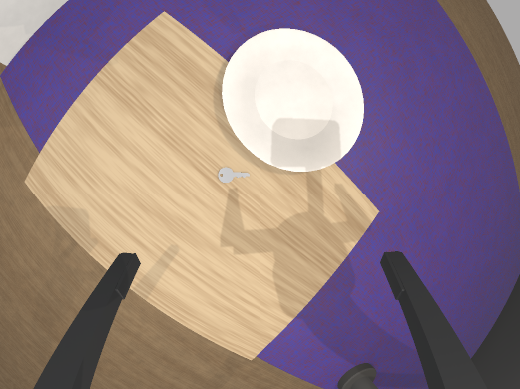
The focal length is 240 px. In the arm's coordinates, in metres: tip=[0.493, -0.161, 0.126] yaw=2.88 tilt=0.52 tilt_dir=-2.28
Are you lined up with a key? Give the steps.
Key: at (230, 175)
Going straight down, the gripper lands at: (223, 199)
Offset right in the picture ≈ 0.009 m
Offset up in the picture ≈ 0.030 m
Picture right, in the arm's axes = (cos(yaw), sin(yaw)) = (cos(2.88), sin(2.88)) = (-0.966, 0.259)
Picture up, in the arm's axes = (-sin(yaw), cos(yaw)) = (-0.259, -0.966)
Move = offset right × picture right + offset up × picture up = 0.009 × (-0.966, 0.259) + 0.030 × (-0.259, -0.966) = (-0.016, -0.027) m
Goal = tip + move = (0.493, -0.161) + (-0.016, -0.027) = (0.477, -0.188) m
Distance to move = √((-0.016)² + (-0.027)²) = 0.031 m
Lined up (within 0.02 m)? 0.031 ≥ 0.02, so no
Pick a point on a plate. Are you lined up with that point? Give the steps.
Plate: at (292, 100)
Going straight down, the gripper lands at: (223, 199)
Offset right in the picture ≈ 0.094 m
Offset up in the picture ≈ 0.130 m
Picture right, in the arm's axes = (cos(yaw), sin(yaw)) = (cos(2.88), sin(2.88)) = (-0.966, 0.259)
Picture up, in the arm's axes = (-sin(yaw), cos(yaw)) = (-0.259, -0.966)
Move = offset right × picture right + offset up × picture up = 0.094 × (-0.966, 0.259) + 0.130 × (-0.259, -0.966) = (-0.124, -0.101) m
Goal = tip + move = (0.493, -0.161) + (-0.124, -0.101) = (0.369, -0.262) m
Distance to move = √((-0.124)² + (-0.101)²) = 0.160 m
Lined up (within 0.02 m)? 0.160 ≥ 0.02, so no
